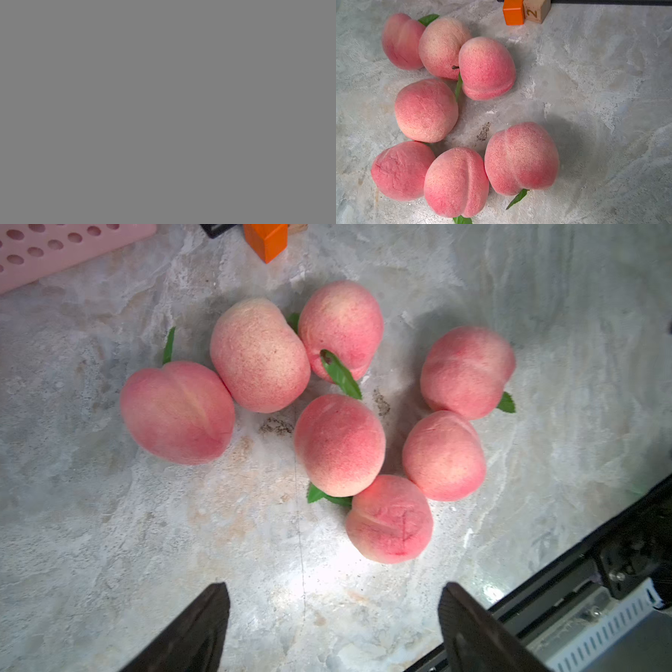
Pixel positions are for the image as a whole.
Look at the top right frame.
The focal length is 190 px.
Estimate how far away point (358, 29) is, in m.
0.408
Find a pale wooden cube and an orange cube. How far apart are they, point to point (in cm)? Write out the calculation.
Pale wooden cube: at (536, 4), depth ≈ 27.0 cm
Orange cube: at (514, 8), depth ≈ 28.0 cm
Offset across the image ≈ 3.0 cm
Depth offset = 28.0 - 27.0 = 1.0 cm
Straight-line distance = sqrt(offset across the image^2 + depth offset^2) = sqrt(3.0^2 + 1.0^2) = 3.2 cm
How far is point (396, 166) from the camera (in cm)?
21.4
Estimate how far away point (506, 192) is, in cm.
19.6
